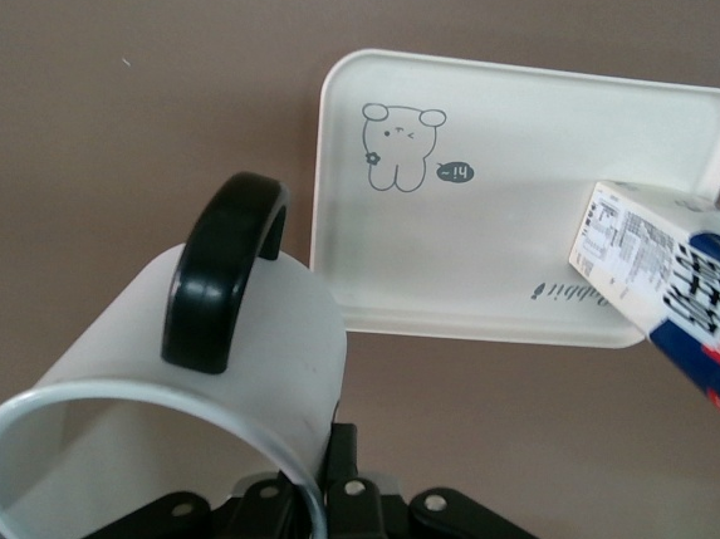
Question: I want to know how far pixel (343, 241) is from the camera.
Answer: 15.1 inches

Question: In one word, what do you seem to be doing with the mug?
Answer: Moving

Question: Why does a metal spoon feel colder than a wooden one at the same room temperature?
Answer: Metal conducts heat away from your hand faster than wood does.

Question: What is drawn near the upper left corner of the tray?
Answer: A simple outline of a winking cartoon animal is drawn there, next to a speech bubble.

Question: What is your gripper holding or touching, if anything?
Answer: My gripper is holding a white mug with a black handle.

